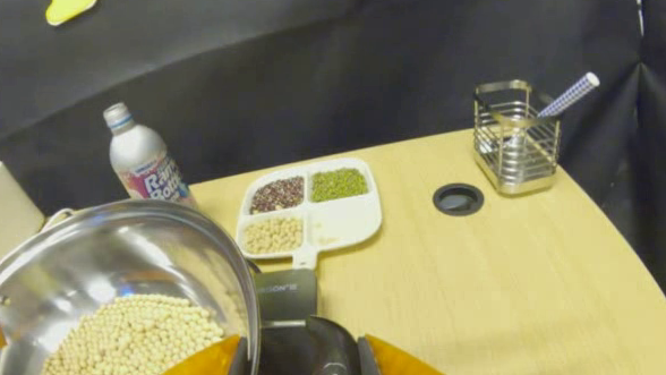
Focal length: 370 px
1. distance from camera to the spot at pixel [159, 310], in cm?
21.7 centimeters
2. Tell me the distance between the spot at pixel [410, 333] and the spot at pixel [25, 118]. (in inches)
30.3 inches
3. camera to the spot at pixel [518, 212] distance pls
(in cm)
33.2 centimeters
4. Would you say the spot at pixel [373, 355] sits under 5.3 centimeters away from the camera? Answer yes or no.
no
